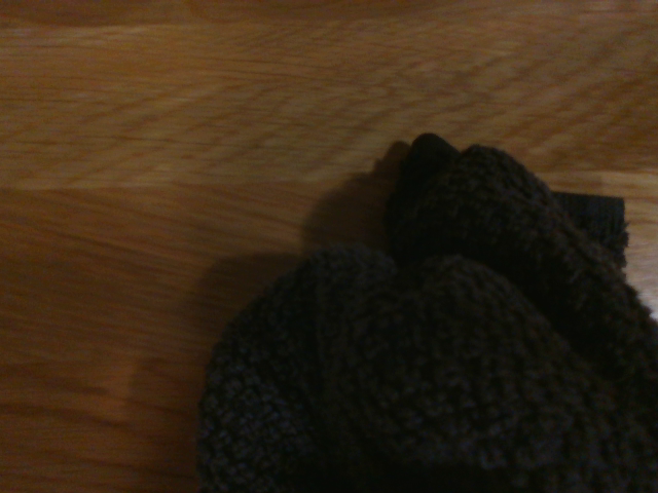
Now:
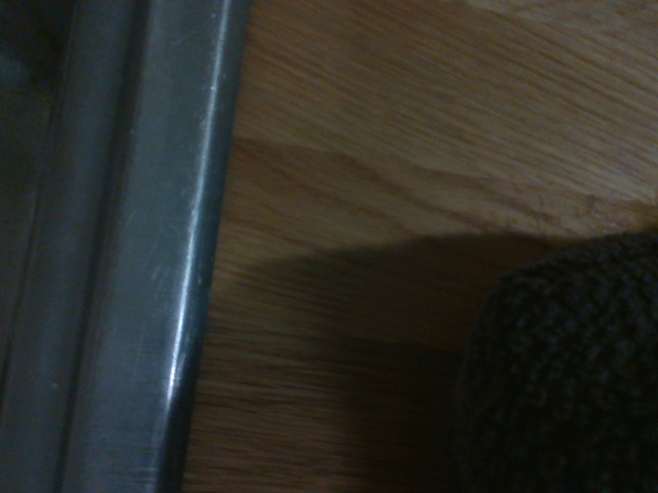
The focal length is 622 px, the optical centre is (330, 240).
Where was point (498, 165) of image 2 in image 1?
[46, 350]
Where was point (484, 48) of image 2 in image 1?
[21, 234]
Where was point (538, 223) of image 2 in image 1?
[93, 401]
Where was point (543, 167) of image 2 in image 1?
[95, 342]
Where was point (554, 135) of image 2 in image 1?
[105, 306]
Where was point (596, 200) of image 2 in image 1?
[157, 365]
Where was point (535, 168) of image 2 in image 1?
[86, 345]
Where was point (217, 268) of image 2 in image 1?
out of view
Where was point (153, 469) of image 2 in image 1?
out of view
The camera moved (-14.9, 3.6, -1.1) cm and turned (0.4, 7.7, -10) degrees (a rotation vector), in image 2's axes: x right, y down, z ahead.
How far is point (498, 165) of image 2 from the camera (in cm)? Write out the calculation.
Match in image 1: (46, 350)
Lens distortion: small
Without the rotation = (46, 350) rotated by (-0.4, -7.7, 10) degrees = (-79, 300)
Disparity in x = -79 − 498 = -577 px
Pixels from centre = -79 − 330 = -409 px
Depth = (focal length × move right − pixels from centre × move ahead) / disparity = (622 × (-14.9) − (-409) × (-1.1)) / (-577) = (-9267.8 − 449.9) / (-577) = -9717.7 / (-577) = 16.8 cm
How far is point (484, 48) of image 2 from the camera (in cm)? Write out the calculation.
Match in image 1: (21, 234)
Lens distortion: small
Without the rotation = (21, 234) rotated by (-0.4, -7.7, 10) degrees = (-85, 172)
Disparity in x = -85 − 484 = -569 px
Pixels from centre = -85 − 330 = -415 px
Depth = (focal length × move right − pixels from centre × move ahead) / disparity = (622 × (-14.9) − (-415) × (-1.1)) / (-569) = (-9267.8 − 456.5) / (-569) = -9724.3 / (-569) = 17.1 cm
